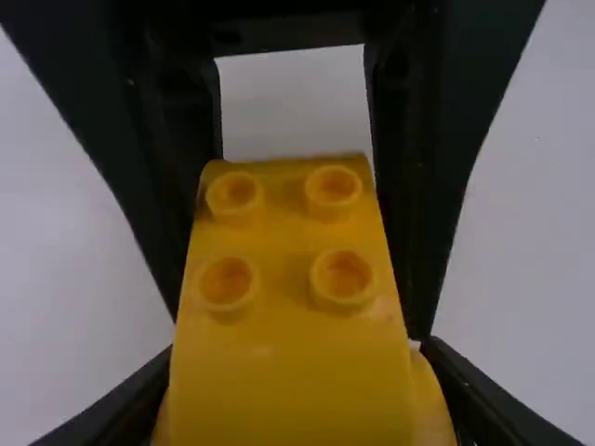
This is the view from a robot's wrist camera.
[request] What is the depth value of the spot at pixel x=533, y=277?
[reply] 4.7 inches
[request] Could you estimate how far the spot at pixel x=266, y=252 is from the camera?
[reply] 2.5 inches
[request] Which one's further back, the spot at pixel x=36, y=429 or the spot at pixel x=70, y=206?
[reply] the spot at pixel x=70, y=206
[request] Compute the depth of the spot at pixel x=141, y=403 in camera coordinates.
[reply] 2.4 inches
